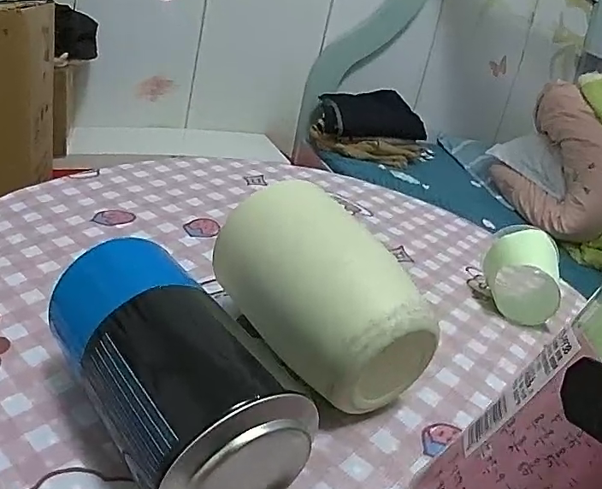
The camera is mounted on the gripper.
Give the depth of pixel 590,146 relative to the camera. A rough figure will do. 140 cm
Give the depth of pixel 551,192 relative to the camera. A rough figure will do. 150 cm
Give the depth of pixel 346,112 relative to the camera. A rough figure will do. 159 cm
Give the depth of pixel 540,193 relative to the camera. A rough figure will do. 153 cm
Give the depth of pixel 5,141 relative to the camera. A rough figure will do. 89 cm
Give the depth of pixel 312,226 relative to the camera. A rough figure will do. 25 cm
